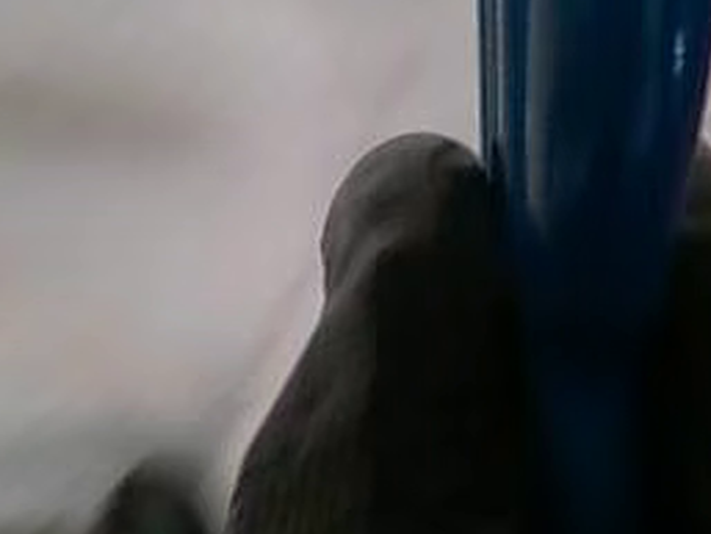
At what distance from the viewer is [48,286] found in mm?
595

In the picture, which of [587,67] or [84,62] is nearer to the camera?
[587,67]

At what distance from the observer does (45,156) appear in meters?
0.599

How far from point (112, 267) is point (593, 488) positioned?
55.3cm

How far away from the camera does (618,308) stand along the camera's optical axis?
65mm

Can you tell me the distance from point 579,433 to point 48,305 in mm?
558

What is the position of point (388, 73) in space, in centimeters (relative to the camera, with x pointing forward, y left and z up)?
(61.3, -1.8, 10.6)

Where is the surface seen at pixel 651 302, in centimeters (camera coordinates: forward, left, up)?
(6.6, -1.7, -0.2)

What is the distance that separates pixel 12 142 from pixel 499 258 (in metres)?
0.564

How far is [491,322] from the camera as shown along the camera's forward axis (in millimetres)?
68

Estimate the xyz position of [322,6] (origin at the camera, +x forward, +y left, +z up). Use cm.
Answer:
(61.2, 1.8, 14.3)

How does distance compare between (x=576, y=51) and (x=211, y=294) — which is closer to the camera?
(x=576, y=51)

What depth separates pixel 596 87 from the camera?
59 millimetres

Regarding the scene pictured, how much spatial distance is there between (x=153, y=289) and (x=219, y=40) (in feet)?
0.458

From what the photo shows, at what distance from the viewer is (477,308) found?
2.69 inches

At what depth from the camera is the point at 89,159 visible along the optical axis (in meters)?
0.600

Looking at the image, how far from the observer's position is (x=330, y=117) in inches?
24.03

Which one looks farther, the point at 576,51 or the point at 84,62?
the point at 84,62

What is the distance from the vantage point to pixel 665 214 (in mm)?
62
